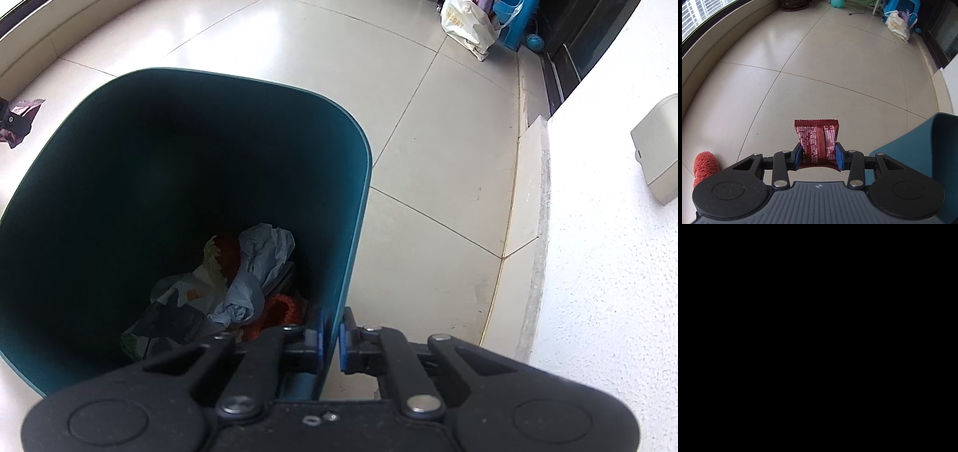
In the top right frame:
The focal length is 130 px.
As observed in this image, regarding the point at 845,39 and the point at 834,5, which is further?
the point at 834,5

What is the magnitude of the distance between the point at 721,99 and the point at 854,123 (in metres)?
0.54

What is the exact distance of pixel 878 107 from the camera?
461 mm

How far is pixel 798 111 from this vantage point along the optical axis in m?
0.44

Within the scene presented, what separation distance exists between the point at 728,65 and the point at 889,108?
78.3cm

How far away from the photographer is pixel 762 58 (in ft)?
1.73

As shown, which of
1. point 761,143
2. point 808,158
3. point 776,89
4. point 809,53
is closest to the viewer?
point 808,158

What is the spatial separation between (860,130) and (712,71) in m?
0.77

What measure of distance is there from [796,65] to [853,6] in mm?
1013

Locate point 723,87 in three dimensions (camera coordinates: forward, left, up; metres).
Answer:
(0.448, 0.431, 0.118)

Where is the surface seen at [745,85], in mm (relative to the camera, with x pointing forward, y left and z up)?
(459, 306, 117)

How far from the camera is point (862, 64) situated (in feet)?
1.80

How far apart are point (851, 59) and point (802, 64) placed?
0.23 m

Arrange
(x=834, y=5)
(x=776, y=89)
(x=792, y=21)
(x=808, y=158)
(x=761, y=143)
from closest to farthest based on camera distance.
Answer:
(x=808, y=158) → (x=761, y=143) → (x=776, y=89) → (x=792, y=21) → (x=834, y=5)

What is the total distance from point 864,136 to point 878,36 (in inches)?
27.47

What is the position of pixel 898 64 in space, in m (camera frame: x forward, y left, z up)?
(0.580, -0.443, 0.278)

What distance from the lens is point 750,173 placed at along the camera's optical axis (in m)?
0.06

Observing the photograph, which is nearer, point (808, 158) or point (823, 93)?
point (808, 158)

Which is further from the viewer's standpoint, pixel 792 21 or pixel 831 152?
pixel 792 21

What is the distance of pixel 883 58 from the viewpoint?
58.5cm

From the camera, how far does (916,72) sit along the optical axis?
57.3cm

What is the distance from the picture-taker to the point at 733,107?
41.5 centimetres

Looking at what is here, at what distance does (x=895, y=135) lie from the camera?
16.43 inches
